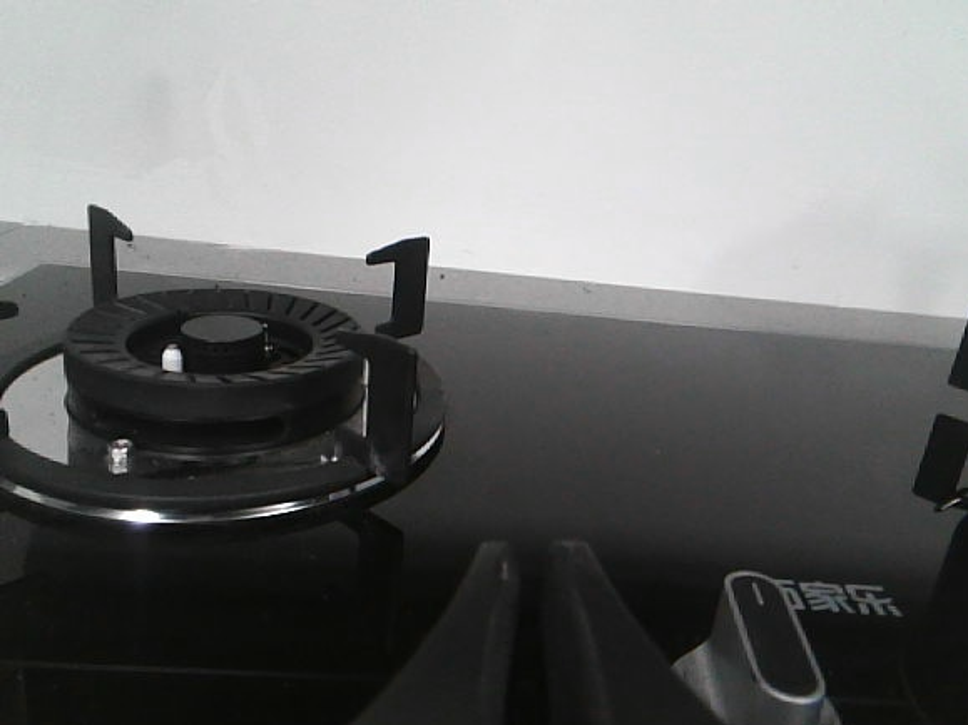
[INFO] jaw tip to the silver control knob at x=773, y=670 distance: 85 mm
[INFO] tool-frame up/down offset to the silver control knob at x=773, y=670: down: 51 mm
